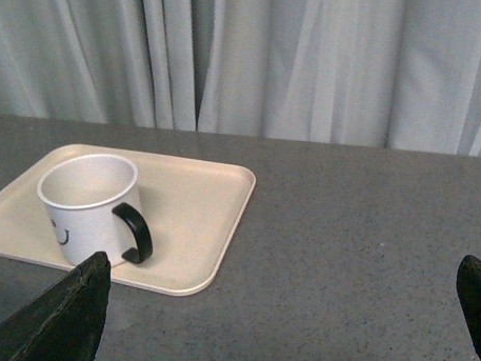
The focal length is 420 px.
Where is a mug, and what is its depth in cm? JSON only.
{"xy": [88, 194], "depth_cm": 46.1}
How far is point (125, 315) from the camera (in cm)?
38.0
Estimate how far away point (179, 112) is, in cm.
67.5
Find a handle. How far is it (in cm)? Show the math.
Location: (136, 256)
Edge pixels: (126, 204), (140, 262)
Size in the image = sqrt((140 - 126)^2 + (262 - 204)^2) = 60 px
Physical size ≈ 5.9 cm
Distance = focal length * physical size / size in the image = 420 * 5.9 / 60 = 41.3 cm
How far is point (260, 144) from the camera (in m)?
0.67
